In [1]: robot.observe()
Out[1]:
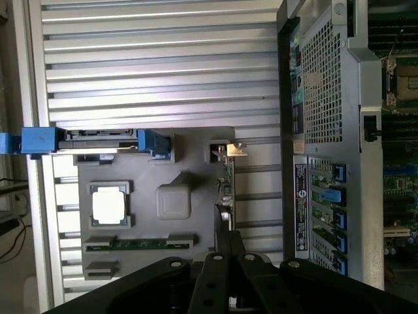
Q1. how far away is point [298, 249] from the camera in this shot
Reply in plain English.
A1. Point [298, 249] has a depth from the camera of 34.9 cm.

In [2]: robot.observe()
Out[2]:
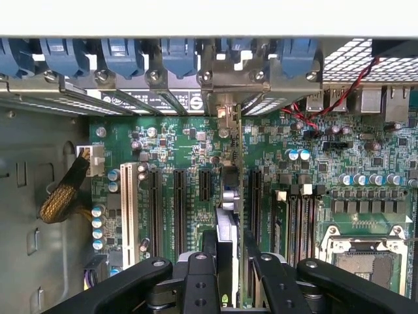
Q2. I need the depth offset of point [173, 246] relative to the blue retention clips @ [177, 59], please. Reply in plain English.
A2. The additional distance from the camera to point [173, 246], beyond the blue retention clips @ [177, 59], is 13.0 cm.

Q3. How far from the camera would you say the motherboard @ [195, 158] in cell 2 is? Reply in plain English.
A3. The depth at the motherboard @ [195, 158] in cell 2 is 21.2 cm.

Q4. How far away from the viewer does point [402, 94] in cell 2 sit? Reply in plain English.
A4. Seen from the camera, point [402, 94] in cell 2 lies at a depth of 17.9 cm.

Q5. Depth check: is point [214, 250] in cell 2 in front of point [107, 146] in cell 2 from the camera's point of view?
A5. yes

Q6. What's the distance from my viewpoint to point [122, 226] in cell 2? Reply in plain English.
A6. Measured from the camera, point [122, 226] in cell 2 is 20.5 cm away.

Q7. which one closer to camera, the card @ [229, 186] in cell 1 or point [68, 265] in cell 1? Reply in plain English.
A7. When the card @ [229, 186] in cell 1 and point [68, 265] in cell 1 are compared by distance to the camera, the closer is the card @ [229, 186] in cell 1.

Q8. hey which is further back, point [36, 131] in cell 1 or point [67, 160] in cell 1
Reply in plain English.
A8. Of the pair point [36, 131] in cell 1 and point [67, 160] in cell 1, the one farther out is point [67, 160] in cell 1.

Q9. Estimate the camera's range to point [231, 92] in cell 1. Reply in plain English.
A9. The distance between the lens and point [231, 92] in cell 1 is 36.0 cm.

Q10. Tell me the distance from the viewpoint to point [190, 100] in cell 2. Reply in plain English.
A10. In camera coordinates, point [190, 100] in cell 2 has a depth of 13.9 cm.

